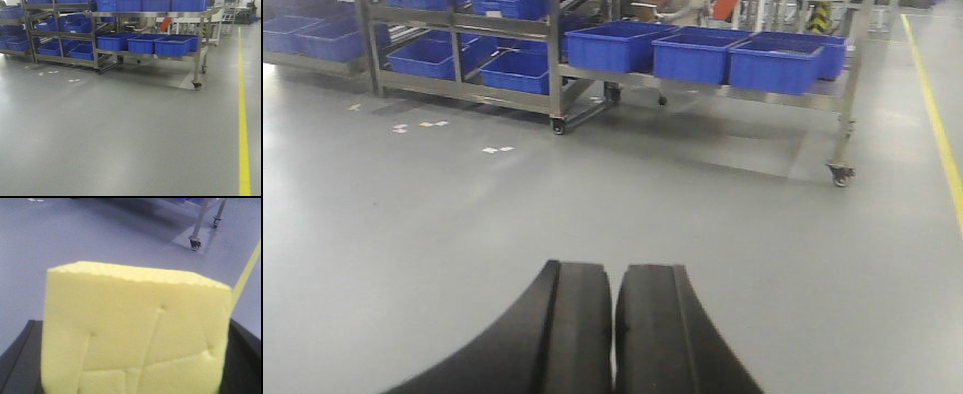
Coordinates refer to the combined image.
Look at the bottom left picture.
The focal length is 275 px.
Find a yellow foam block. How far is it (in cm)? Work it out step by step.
Location: (135, 327)
Endpoints: (42, 331), (227, 345)
Span in the image = sqrt((227 - 42)**2 + (345 - 331)**2) = 186 px
Real span ~ 5.8 cm
Depth = focal length * real span / span in the image = 275 * 5.8 / 186 = 8.6 cm
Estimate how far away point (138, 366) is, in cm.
8.3
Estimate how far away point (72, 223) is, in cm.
246.1
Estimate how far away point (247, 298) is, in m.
1.81
